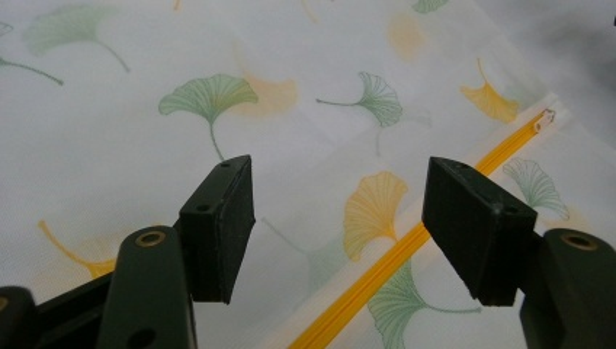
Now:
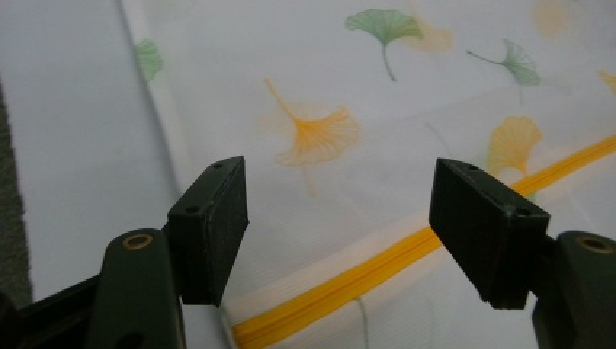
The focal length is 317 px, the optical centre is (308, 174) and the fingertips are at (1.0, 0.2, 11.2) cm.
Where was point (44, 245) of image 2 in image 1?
out of view
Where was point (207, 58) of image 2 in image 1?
out of view
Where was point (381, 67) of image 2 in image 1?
[208, 151]
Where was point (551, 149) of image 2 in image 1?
[420, 197]
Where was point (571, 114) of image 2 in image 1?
[438, 145]
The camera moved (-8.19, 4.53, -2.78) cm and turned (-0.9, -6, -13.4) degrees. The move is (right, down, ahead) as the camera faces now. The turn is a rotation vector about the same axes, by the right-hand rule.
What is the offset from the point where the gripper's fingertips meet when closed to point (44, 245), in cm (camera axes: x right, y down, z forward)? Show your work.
In image 1: out of view, so can't triangulate
Depth ≈ 13.9 cm
Right of the camera = (x - centre x) × depth / focal length = (44 - 308) × 13.9 / 317 = -11.6 cm
Down from the camera = (y - centre y) × depth / focal length = (245 - 174) × 13.9 / 317 = 3.1 cm
Offset = (right, down, depth) - fingertips = (-11.6, 3.1, 13.9) - (1.0, 0.2, 11.2) = (-12.6, 2.9, 2.7) cm
Between the fingers? no
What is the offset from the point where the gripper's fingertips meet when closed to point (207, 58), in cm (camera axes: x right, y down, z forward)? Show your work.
In image 1: out of view, so can't triangulate
Depth ≈ 18.7 cm
Right of the camera = (x - centre x) × depth / focal length = (207 - 308) × 18.7 / 317 = -6.0 cm
Down from the camera = (y - centre y) × depth / focal length = (58 - 174) × 18.7 / 317 = -6.8 cm
Offset = (right, down, depth) - fingertips = (-6.0, -6.8, 18.7) - (1.0, 0.2, 11.2) = (-7.0, -7.0, 7.5) cm
Between the fingers? no
